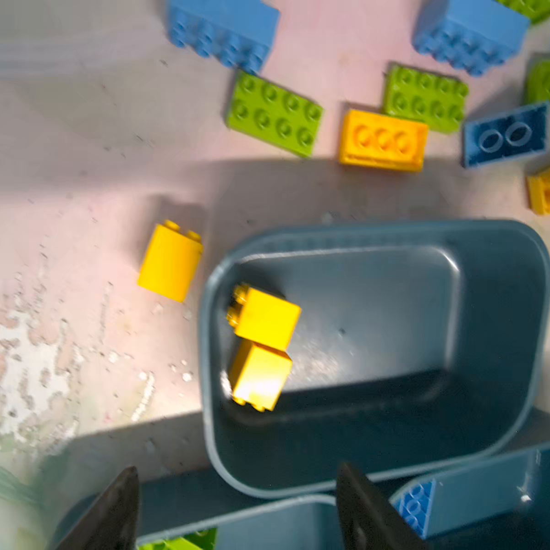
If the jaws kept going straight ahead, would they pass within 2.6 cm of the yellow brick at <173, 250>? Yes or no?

No.

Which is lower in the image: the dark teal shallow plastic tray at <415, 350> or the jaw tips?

The jaw tips.

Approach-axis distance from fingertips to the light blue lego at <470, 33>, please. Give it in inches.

7.9

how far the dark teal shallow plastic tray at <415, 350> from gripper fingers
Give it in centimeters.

25.0

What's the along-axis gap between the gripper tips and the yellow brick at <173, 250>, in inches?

5.1

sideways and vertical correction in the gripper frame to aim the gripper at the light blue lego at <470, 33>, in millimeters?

right: 162, up: 145

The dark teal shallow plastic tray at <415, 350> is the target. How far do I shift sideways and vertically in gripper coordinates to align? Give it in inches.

right: 6.5, down: 3.1

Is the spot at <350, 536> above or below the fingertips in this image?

Below.

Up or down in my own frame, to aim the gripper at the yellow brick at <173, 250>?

up

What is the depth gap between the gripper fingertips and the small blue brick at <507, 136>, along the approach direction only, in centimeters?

20.1

